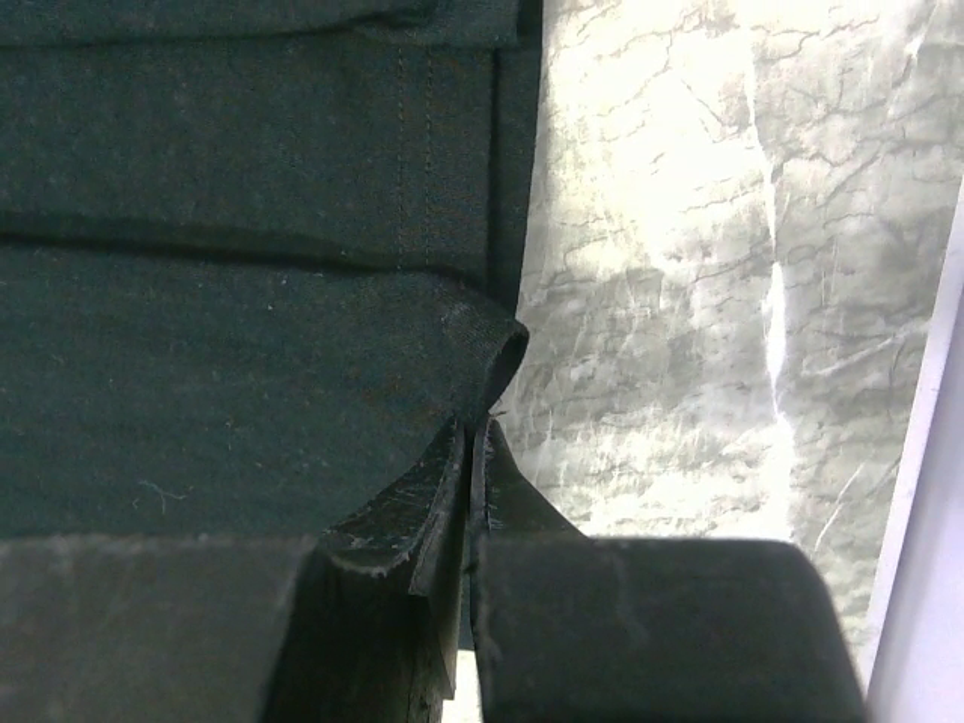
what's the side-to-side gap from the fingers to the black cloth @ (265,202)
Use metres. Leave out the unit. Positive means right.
-0.053

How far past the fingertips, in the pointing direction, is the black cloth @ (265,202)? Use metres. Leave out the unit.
0.044

